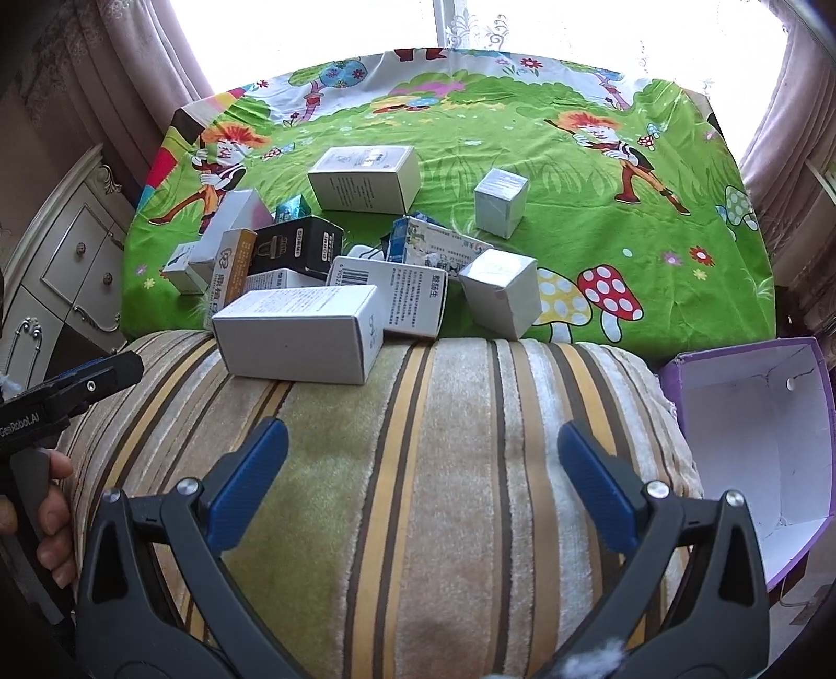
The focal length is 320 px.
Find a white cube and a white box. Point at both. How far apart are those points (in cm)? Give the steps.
White cube: at (500, 281), depth ~ 18.6 cm
White box: at (352, 177), depth ~ 27.0 cm
Difference in the image plane ~ 15.6 cm
Depth difference = 27.0 - 18.6 = 8.4 cm
Total distance = sqrt(difference in the image plane**2 + depth difference**2) = sqrt(15.6**2 + 8.4**2) = 17.7 cm
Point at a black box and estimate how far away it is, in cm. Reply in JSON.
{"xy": [306, 246], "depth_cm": 19.8}
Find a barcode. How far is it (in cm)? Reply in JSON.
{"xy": [349, 277], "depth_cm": 18.5}
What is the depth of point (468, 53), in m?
0.48
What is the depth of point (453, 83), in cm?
47.5
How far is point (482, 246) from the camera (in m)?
0.23
